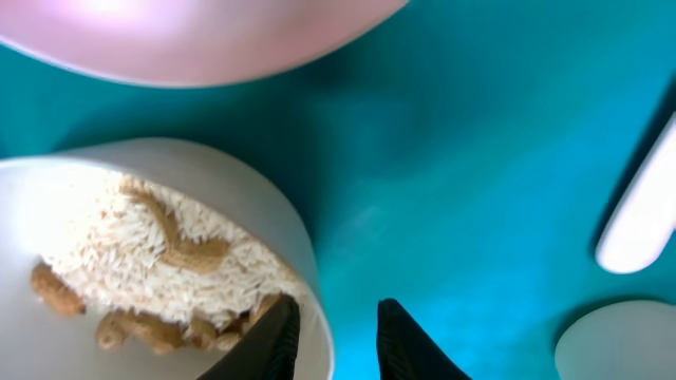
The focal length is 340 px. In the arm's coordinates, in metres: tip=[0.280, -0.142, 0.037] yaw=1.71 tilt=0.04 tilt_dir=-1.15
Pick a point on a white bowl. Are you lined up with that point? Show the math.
White bowl: pixel (50, 349)
Spot straight below the gripper: (340, 229)
Offset right in the picture ≈ -0.104 m
Offset up in the picture ≈ -0.035 m
Picture right, in the arm's axes = (cos(yaw), sin(yaw)) = (cos(1.71), sin(1.71)) = (-0.139, 0.990)
Picture up, in the arm's axes = (-sin(yaw), cos(yaw)) = (-0.990, -0.139)
Move = offset right × picture right + offset up × picture up = -0.104 × (-0.139, 0.990) + (-0.035) × (-0.990, -0.139) = (0.049, -0.098) m
Target = tip + move = (0.280, -0.142) + (0.049, -0.098) = (0.329, -0.240) m
Length of the move = √(0.049² + (-0.098)²) = 0.110 m
Lined up (within 0.02 m)? 0.110 ≥ 0.02, so no
